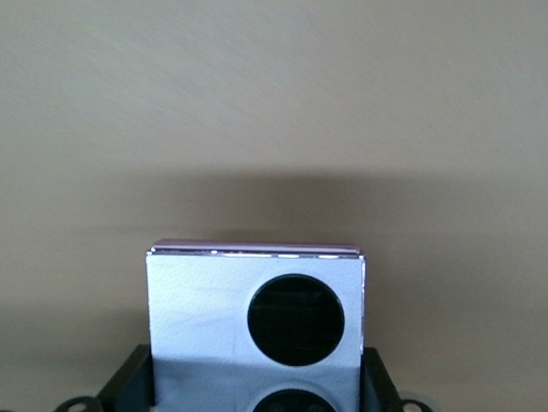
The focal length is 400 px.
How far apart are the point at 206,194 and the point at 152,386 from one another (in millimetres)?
90

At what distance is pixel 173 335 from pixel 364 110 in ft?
0.44

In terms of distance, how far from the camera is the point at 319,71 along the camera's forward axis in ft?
0.62

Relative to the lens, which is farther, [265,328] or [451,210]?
[451,210]

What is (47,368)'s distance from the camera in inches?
8.41

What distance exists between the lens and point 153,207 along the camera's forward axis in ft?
0.65

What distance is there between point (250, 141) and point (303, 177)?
0.03 m

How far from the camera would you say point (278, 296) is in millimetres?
127

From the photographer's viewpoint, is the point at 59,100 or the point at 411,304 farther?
the point at 411,304

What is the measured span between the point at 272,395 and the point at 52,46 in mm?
178

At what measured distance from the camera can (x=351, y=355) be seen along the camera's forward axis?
0.419 feet

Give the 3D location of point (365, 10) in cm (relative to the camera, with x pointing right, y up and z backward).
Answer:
(4.3, 9.2, -18.5)

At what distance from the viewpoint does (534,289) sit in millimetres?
215

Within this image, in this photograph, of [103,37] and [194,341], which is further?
[103,37]

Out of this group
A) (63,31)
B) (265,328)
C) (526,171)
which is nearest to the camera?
(265,328)

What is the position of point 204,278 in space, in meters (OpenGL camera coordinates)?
(-0.023, -0.024, -0.129)

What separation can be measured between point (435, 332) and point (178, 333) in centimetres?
15.2

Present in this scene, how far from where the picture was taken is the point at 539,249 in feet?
0.69

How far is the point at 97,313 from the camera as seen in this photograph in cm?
20.9

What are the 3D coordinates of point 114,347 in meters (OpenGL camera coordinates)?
(-0.086, -0.076, -0.213)

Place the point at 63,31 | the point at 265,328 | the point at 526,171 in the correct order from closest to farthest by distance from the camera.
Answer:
the point at 265,328 → the point at 63,31 → the point at 526,171

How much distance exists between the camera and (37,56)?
0.18 m
